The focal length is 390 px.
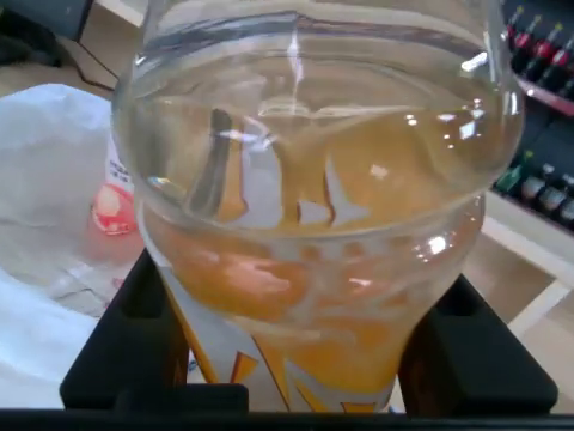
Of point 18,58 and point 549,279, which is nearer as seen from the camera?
point 549,279

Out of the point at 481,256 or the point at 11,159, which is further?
the point at 481,256

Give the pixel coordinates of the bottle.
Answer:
(318, 240)

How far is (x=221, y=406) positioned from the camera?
2.38 inches

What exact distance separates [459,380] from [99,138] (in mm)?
375

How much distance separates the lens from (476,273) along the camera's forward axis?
55.4 centimetres

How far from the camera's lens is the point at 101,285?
34.6 cm

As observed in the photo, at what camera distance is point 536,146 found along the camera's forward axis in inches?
73.51

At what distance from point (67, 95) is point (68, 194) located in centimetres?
10.0

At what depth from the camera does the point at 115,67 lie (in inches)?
26.86

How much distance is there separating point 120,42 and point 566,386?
33.46 inches

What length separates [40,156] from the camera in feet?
1.162

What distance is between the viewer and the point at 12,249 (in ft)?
1.062

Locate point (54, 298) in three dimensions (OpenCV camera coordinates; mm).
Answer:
(-193, 69, 312)

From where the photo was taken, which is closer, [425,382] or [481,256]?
[425,382]

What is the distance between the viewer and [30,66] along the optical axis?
0.651 metres

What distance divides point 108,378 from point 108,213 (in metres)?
0.308

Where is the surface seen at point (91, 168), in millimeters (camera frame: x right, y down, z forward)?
(-194, -47, 375)
